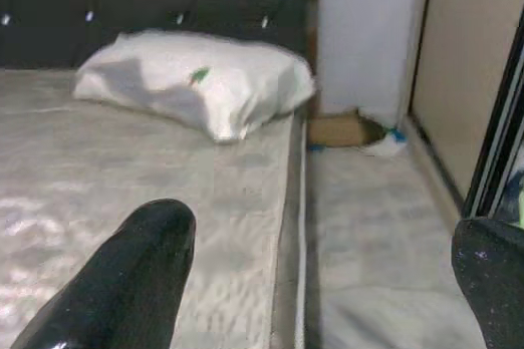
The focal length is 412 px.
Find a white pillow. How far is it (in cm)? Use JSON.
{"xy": [200, 84], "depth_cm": 93.9}
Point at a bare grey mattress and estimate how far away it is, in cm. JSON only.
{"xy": [94, 224], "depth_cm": 68.0}
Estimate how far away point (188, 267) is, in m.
0.10
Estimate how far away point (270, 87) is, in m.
0.98
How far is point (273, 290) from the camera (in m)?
0.57
